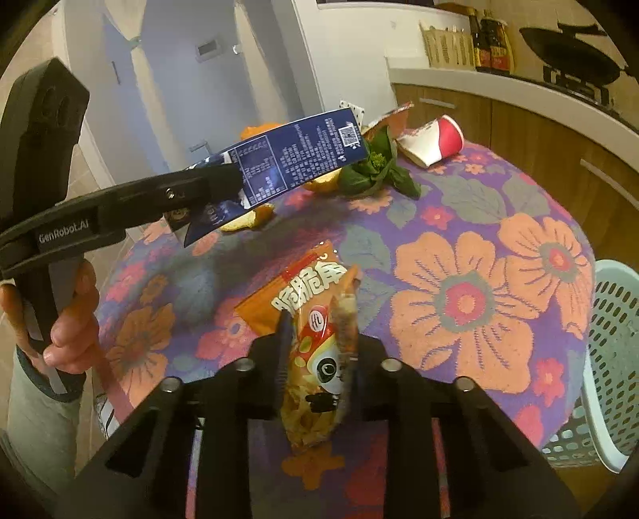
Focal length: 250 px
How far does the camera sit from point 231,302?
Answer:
0.179 m
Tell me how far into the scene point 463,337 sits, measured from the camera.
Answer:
0.113 m
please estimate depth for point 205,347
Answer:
0.154 m
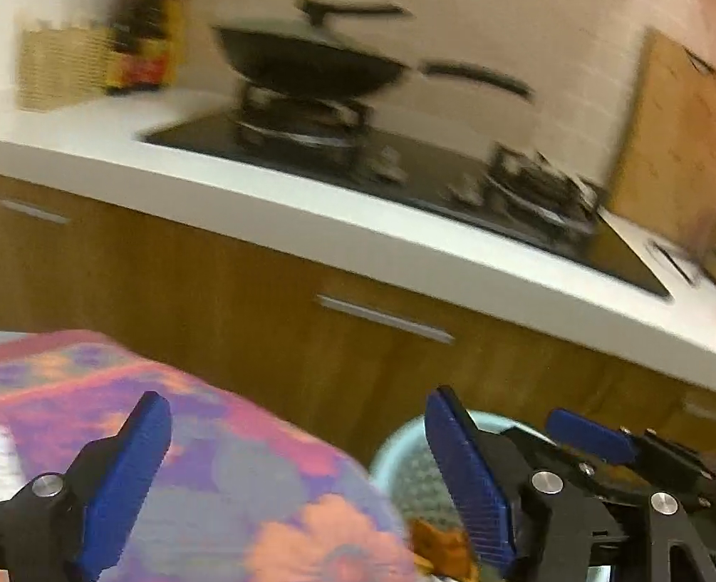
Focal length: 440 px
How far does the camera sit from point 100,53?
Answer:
0.623 m
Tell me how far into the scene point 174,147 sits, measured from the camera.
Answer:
0.484 m
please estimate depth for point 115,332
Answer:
0.553 m
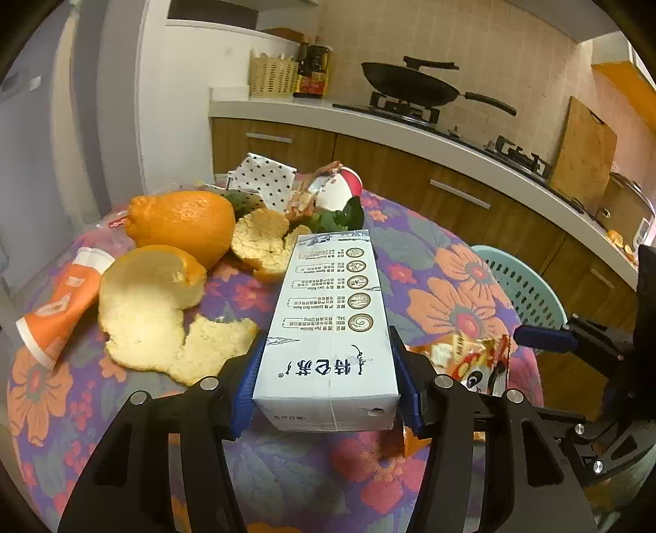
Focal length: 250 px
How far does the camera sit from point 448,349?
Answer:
0.141 m
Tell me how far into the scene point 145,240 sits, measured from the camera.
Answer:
0.152 m
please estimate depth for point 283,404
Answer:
0.082 m
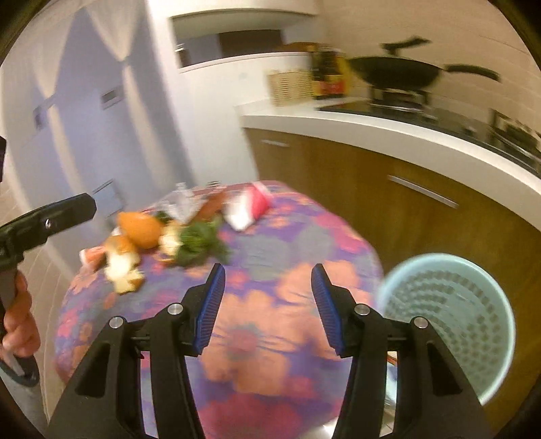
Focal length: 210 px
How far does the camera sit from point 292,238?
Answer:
0.289 m
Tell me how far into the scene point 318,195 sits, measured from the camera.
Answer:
0.612 m
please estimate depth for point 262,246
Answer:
0.290 m
